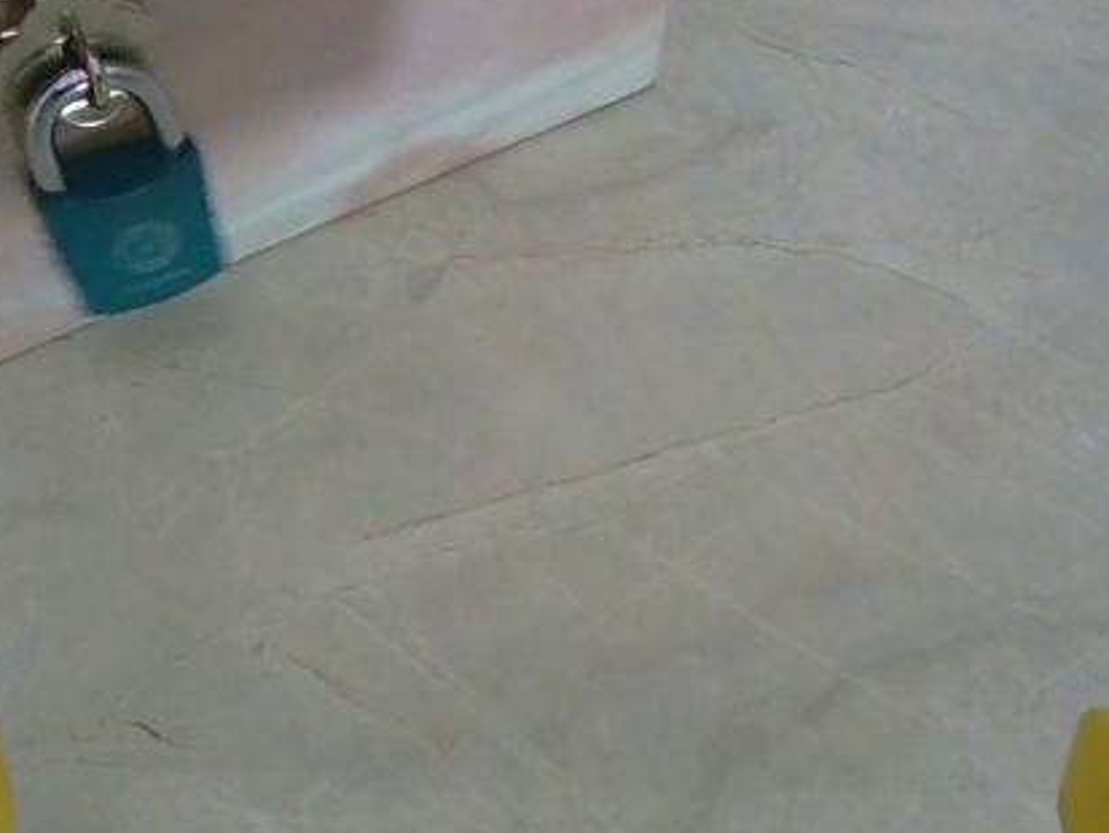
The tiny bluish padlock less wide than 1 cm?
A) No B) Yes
A
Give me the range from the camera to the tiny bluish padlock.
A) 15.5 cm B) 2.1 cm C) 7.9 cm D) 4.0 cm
A
